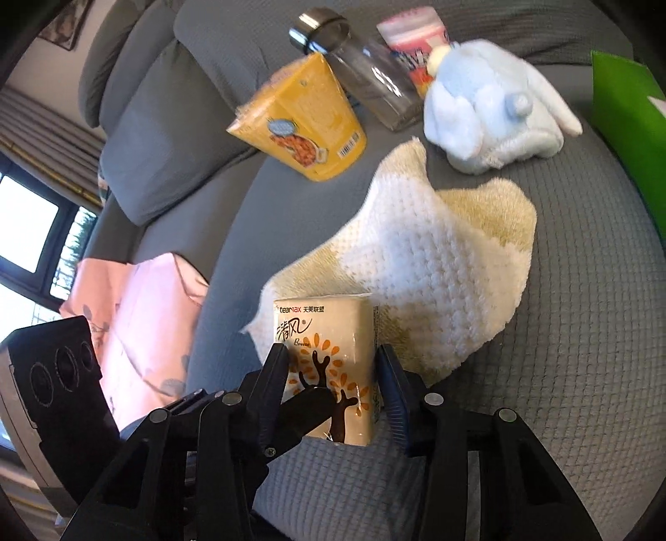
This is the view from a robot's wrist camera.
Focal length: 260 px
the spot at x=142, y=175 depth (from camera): 0.48 m
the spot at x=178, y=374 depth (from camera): 0.31 m
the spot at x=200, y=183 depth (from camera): 0.47 m
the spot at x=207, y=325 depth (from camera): 0.30 m
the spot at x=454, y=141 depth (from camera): 0.12 m
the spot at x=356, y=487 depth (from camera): 0.12 m
